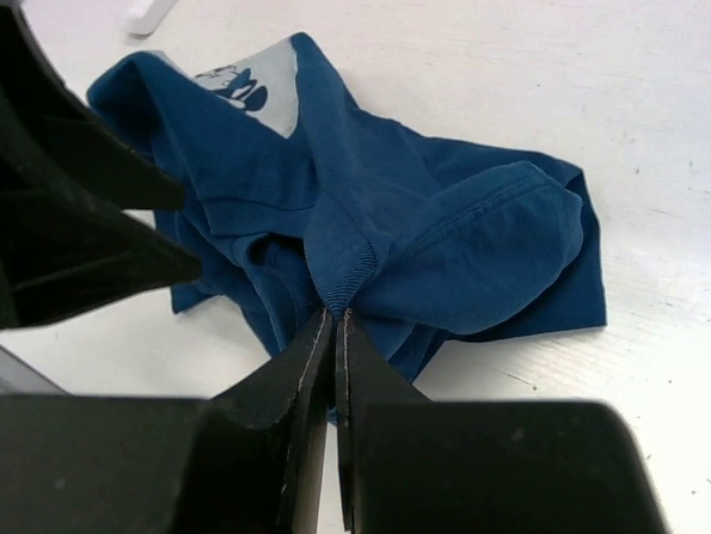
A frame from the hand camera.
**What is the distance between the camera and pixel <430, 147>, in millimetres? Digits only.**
332

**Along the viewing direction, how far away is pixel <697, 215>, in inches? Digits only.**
11.2

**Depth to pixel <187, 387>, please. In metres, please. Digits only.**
0.360

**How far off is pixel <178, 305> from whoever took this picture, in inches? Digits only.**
14.9

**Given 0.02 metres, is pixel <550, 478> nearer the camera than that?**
no

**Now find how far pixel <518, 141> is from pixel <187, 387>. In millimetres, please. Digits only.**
310

